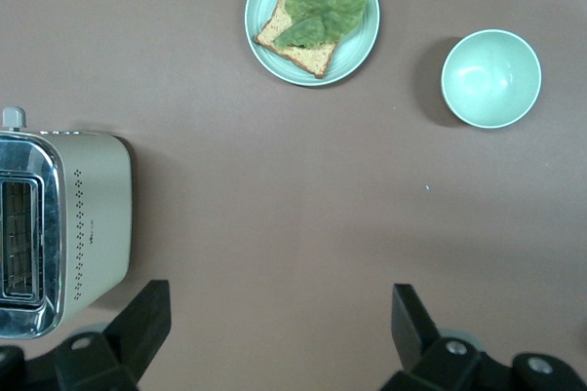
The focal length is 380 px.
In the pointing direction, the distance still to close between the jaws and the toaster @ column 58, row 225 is 0.272 metres.
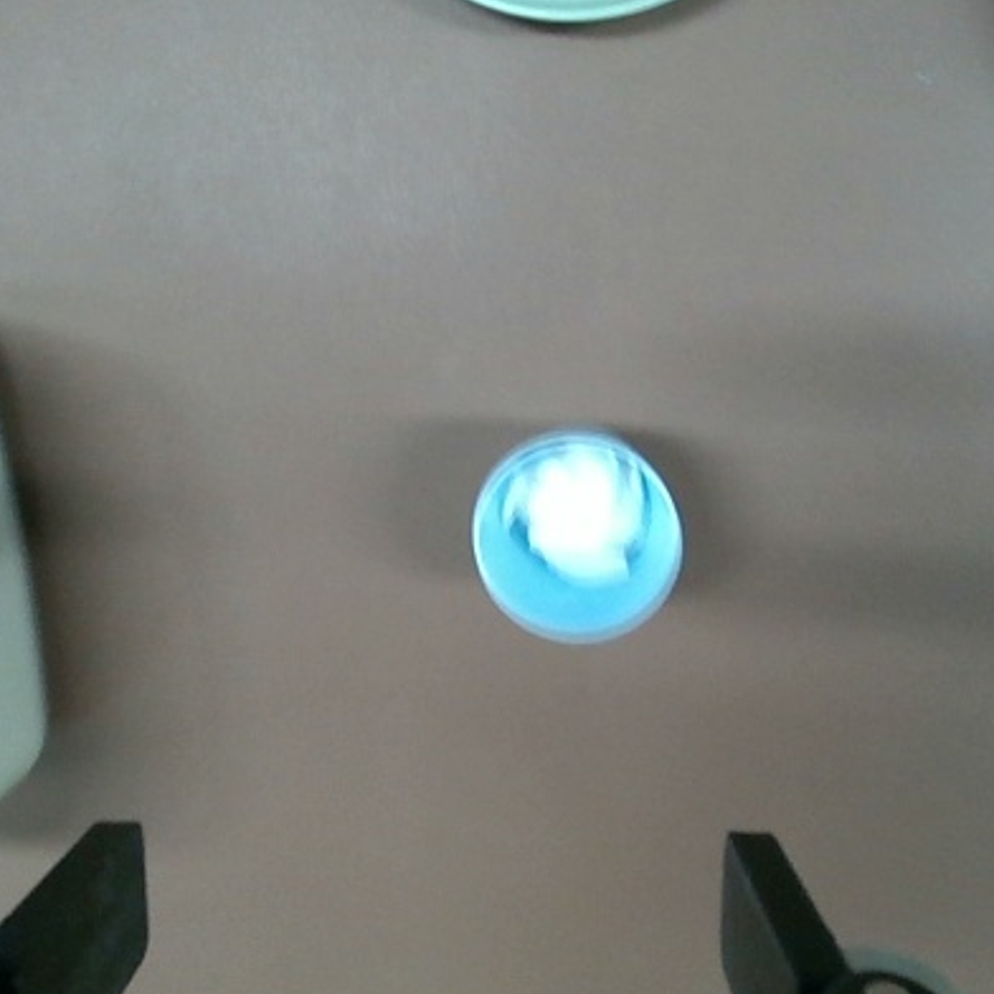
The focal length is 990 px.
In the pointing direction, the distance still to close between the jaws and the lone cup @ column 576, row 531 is 0.263 metres.
